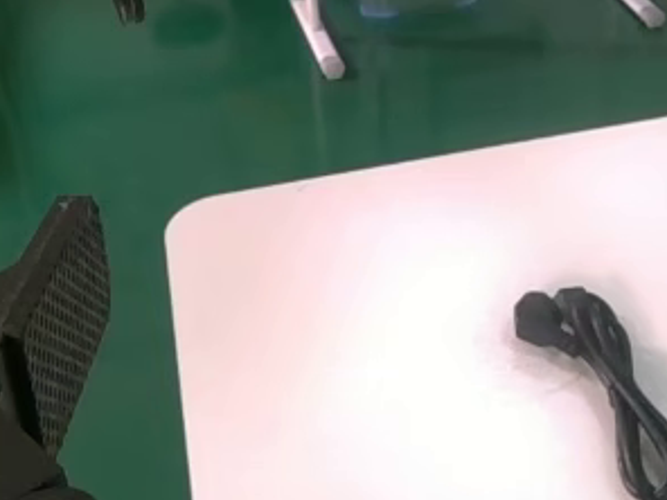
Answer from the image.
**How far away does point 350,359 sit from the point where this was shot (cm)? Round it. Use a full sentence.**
From where the picture was taken, point 350,359 is about 74 cm away.

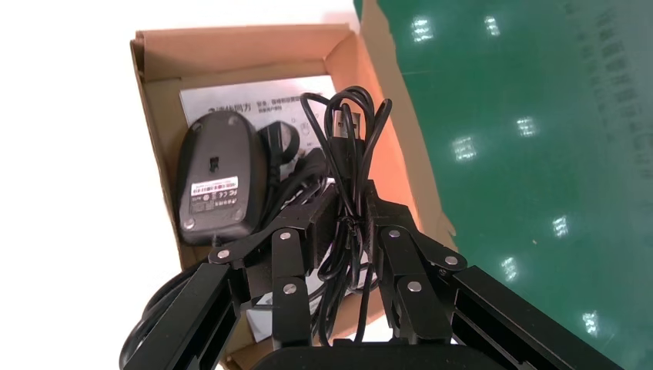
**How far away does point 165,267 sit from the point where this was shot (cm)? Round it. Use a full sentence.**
From where the picture was taken, point 165,267 is about 25 cm away.

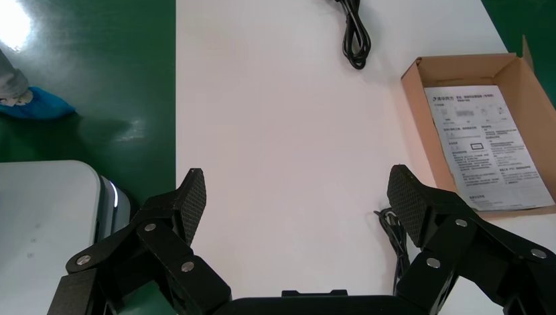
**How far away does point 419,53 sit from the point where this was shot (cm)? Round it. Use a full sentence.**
From where the picture was taken, point 419,53 is about 51 cm away.

